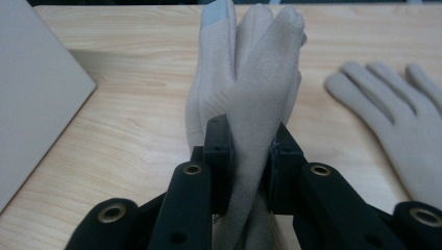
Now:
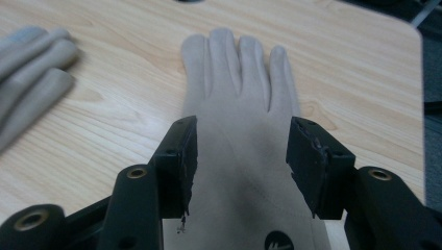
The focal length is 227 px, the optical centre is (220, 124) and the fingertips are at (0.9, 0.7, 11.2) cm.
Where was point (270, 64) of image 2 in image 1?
[416, 81]
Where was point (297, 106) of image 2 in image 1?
out of view
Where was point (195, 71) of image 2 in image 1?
[360, 103]
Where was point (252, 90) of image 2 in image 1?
[422, 106]
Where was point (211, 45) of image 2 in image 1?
[356, 79]
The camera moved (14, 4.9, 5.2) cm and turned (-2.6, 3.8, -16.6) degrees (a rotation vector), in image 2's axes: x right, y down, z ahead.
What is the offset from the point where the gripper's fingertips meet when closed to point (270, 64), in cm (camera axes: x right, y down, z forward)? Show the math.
In image 1: (416, 81)
Lens distortion: small
With the camera's turn undone = (416, 81) rotated by (2.6, -3.8, 16.6) degrees = (397, 126)
Shift in x = 397 - 270 = 127 px
Pixels from centre = 397 - 220 = 177 px
Depth = (focal length * move right - pixels from centre * move ahead) / shift = (227 * 14 - 177 * 5.2) / 127 = (3178 - 920.4) / 127 = 2257.6 / 127 = 17.8 cm
Right of the camera = (x - centre x) * depth / focal length = (270 - 220) * 17.8 / 227 = 3.9 cm
Down from the camera = (y - centre y) * depth / focal length = (64 - 124) * 17.8 / 227 = -4.7 cm
Offset = (right, down, depth) - fingertips = (3.9, -4.7, 17.8) - (0.9, 0.7, 11.2) = (3.0, -5.4, 6.6) cm
Between the fingers? no
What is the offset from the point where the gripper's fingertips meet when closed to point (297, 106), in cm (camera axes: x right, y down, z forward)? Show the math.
In image 1: out of view, so can't triangulate
Estimated depth: about 16.5 cm
Right of the camera = (x - centre x) * depth / focal length = (297 - 220) * 16.5 / 227 = 5.6 cm
Down from the camera = (y - centre y) * depth / focal length = (106 - 124) * 16.5 / 227 = -1.3 cm
Offset = (right, down, depth) - fingertips = (5.6, -1.3, 16.5) - (0.9, 0.7, 11.2) = (4.7, -2.0, 5.3) cm
Between the fingers? no
